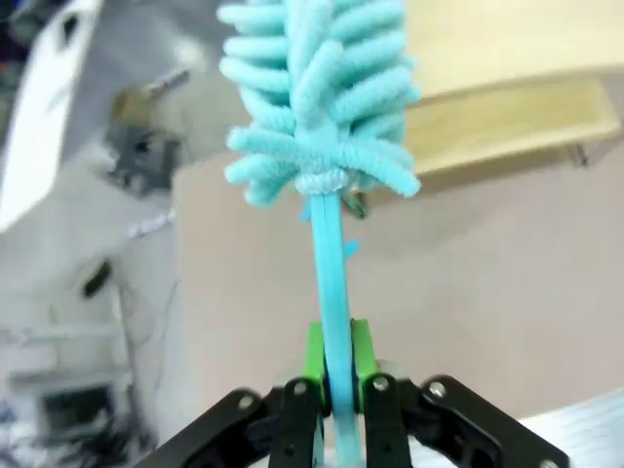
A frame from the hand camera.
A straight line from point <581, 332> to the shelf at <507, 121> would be 0.36 meters long.
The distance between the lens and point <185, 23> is 2.16 meters.
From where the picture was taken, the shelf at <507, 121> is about 0.38 meters away.
